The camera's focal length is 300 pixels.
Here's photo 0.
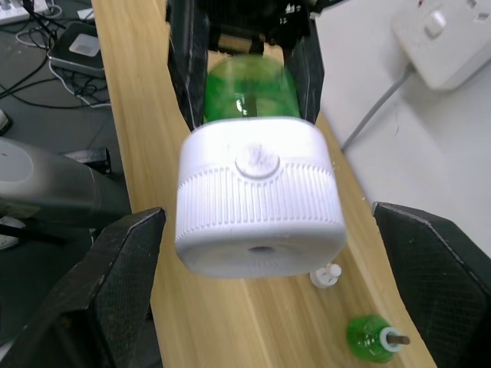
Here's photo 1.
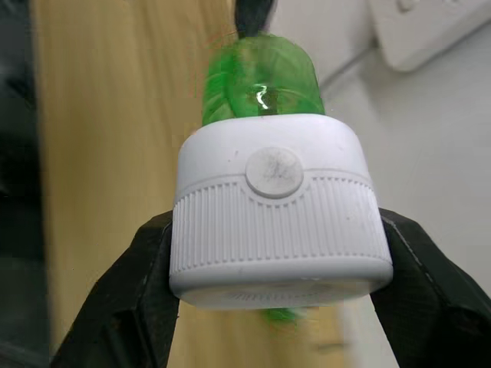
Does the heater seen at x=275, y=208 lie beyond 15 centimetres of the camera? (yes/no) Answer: No
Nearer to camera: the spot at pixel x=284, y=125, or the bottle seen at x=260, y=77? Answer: I'd say the spot at pixel x=284, y=125.
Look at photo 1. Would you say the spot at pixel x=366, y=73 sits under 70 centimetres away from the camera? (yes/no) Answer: Yes
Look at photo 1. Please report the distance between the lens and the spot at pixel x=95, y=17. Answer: The spot at pixel x=95, y=17 sits about 33.0 centimetres away.
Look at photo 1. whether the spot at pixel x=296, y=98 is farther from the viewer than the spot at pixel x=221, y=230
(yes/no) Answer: Yes
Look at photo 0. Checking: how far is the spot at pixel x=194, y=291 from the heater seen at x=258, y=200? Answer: The distance is about 25.3 centimetres.
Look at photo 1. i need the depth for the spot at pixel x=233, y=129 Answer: The camera is 7.4 centimetres from the spot at pixel x=233, y=129.
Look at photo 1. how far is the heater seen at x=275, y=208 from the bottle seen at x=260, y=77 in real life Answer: I'd say 5.3 centimetres.
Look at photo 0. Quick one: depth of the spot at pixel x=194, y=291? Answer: Approximately 30.7 centimetres.
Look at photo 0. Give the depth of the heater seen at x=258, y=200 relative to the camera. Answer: 8.4 centimetres or so.
